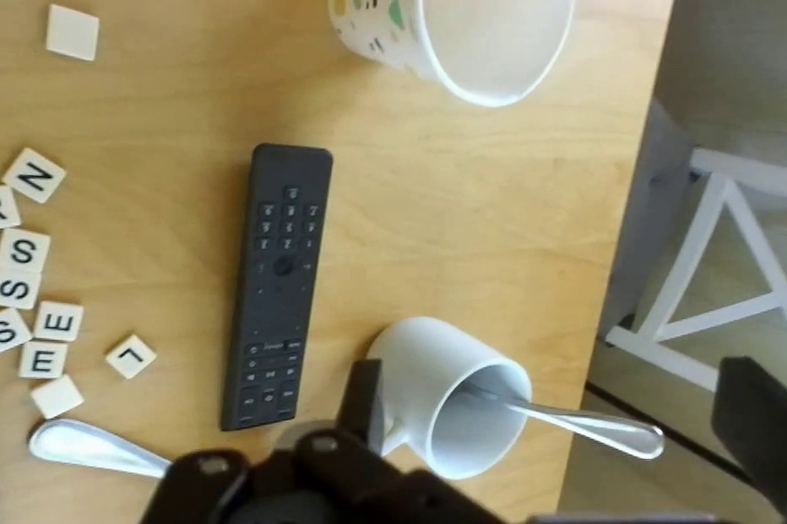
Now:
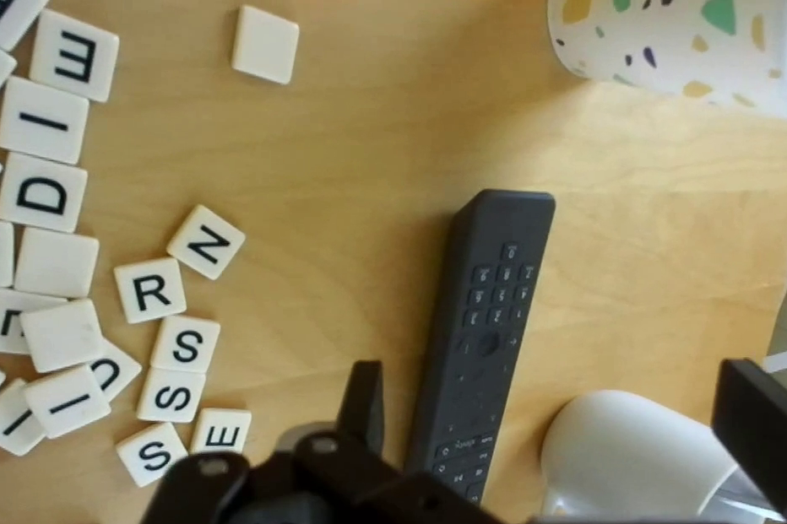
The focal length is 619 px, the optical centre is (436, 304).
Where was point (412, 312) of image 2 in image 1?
[225, 240]
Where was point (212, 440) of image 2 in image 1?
[49, 325]
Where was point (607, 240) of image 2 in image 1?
[412, 192]
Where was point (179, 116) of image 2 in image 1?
[4, 81]
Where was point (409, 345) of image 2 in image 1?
[224, 266]
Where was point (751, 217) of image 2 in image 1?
[566, 181]
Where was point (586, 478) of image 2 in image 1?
[384, 382]
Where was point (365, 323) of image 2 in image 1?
[179, 246]
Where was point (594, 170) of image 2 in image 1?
[391, 135]
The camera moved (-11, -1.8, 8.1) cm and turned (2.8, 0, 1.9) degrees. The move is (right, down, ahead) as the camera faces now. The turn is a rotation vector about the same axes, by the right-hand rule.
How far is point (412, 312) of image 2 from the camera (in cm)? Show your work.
Same point in image 1: (225, 240)
Lens distortion: small
With the camera's turn undone = (225, 240) rotated by (-2.8, 0, -1.9) degrees = (224, 277)
Shift in x = 224 - 412 = -188 px
Pixels from centre = 224 - 436 = -212 px
Depth = (focal length * move right - pixels from centre * move ahead) / shift = (619 * (-11) - (-212) * 8.1) / (-188) = (-6809 - (-1717.2)) / (-188) = -5091.8 / (-188) = 27.1 cm
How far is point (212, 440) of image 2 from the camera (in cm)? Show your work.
Same point in image 1: (49, 325)
Lens distortion: small
With the camera's turn undone = (49, 325) rotated by (-2.8, 0, -1.9) degrees = (49, 368)
Shift in x = 49 - 212 = -163 px
Pixels from centre = 49 - 436 = -387 px
Depth = (focal length * move right - pixels from centre * move ahead) / shift = (619 * (-11) - (-387) * 8.1) / (-163) = (-6809 - (-3134.7)) / (-163) = -3674.3 / (-163) = 22.5 cm
